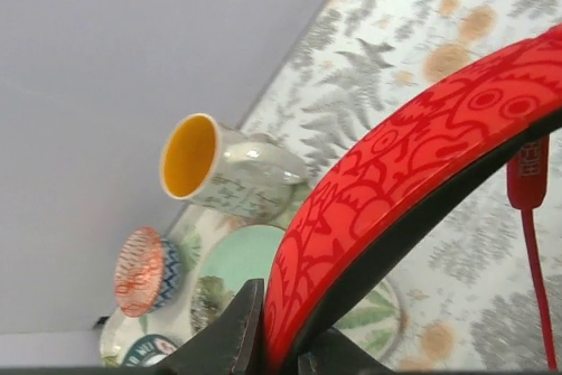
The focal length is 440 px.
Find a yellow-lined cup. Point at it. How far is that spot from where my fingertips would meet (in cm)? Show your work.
Where the fingertips would meet: pixel (277, 292), depth ~ 14.9 cm
Yellow-lined cup: pixel (231, 172), depth ~ 41.7 cm
Forward = object depth - fingertip depth = 41.7 - 14.9 = 26.8 cm
Right of the fingertips ~ -4.6 cm
Down from the fingertips ~ -8.1 cm
Straight-line distance = sqrt(forward**2 + right**2 + down**2) = sqrt(26.8**2 + (-4.6)**2 + (-8.1)**2) = 28.4 cm
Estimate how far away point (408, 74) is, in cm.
42.6
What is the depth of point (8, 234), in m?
0.544
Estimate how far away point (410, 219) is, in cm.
8.0
